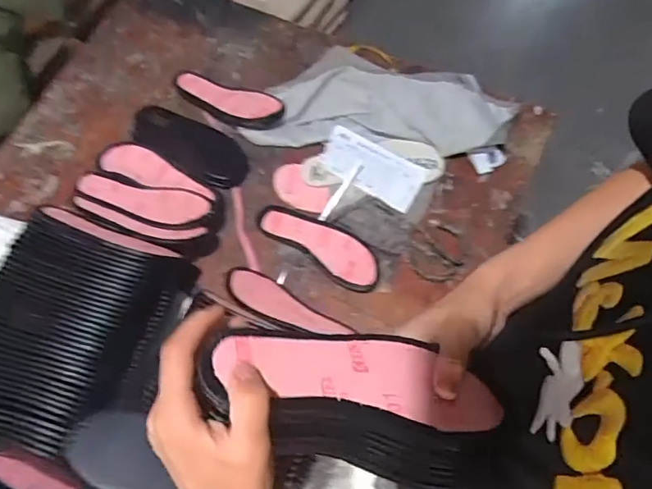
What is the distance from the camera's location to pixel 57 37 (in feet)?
6.11

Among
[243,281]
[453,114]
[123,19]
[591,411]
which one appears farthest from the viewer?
[123,19]

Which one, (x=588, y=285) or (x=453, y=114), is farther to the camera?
(x=453, y=114)

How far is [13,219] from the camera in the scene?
2.931ft

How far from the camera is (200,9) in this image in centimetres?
103.5

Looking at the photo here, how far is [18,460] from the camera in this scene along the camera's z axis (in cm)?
67.7

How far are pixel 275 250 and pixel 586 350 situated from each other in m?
0.59

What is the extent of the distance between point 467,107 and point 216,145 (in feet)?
1.49

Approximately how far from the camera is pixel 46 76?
5.947 ft

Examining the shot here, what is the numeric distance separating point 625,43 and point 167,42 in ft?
5.04

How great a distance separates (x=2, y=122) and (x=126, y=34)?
100.4cm

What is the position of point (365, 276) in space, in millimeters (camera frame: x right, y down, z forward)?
(63, 51, 810)

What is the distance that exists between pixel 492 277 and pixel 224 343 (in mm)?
235

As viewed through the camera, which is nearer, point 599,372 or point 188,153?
point 599,372

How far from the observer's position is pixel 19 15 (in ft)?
5.68

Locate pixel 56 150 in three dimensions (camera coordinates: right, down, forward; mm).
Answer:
(-502, -175, 933)

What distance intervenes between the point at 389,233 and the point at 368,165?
125 mm

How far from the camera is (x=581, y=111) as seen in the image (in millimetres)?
1857

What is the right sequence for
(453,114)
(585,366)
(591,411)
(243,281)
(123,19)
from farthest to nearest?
(123,19) > (453,114) > (243,281) > (585,366) > (591,411)

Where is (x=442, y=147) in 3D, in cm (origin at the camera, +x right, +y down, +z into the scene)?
(20.1, -16.8, 87.5)

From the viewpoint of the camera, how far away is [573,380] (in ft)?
1.00

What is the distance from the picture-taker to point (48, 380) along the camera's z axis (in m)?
0.66

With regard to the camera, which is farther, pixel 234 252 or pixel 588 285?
pixel 234 252
